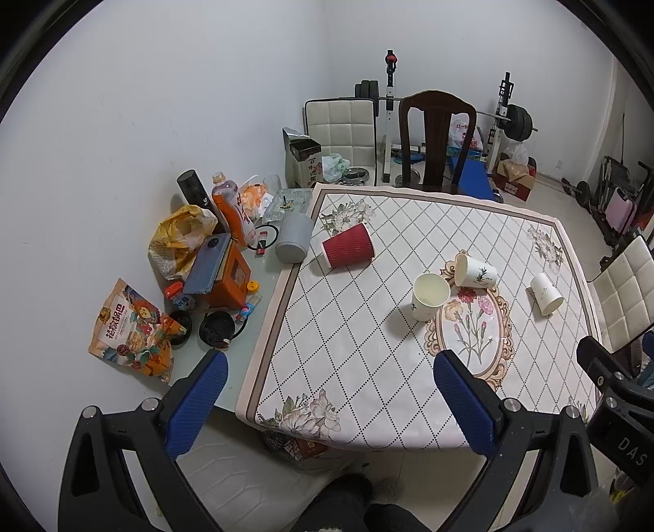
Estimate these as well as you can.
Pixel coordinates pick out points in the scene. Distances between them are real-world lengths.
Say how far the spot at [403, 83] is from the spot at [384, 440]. around 2443mm
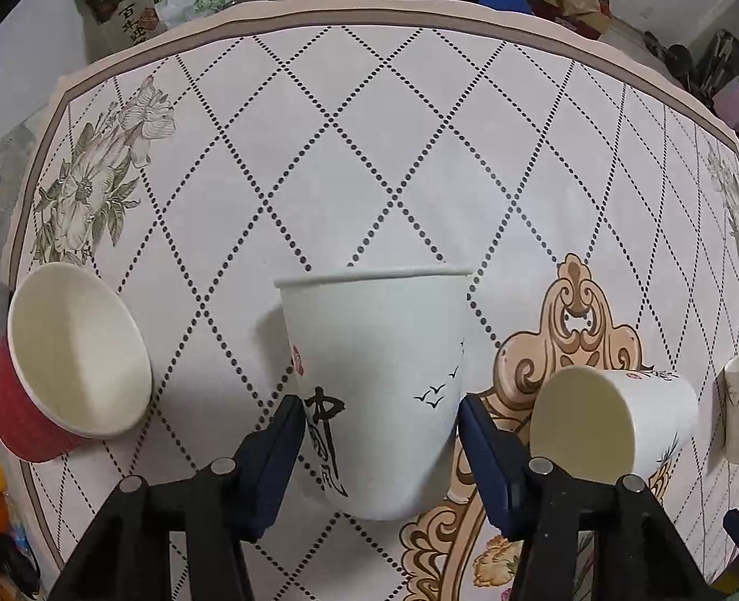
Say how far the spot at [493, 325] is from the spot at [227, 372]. around 140mm
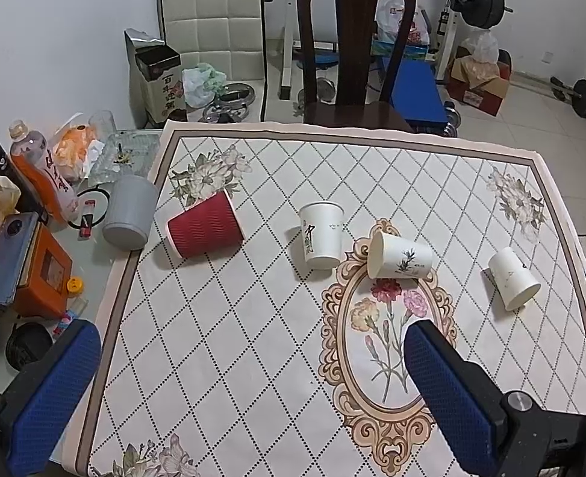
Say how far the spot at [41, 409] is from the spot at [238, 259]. around 529mm
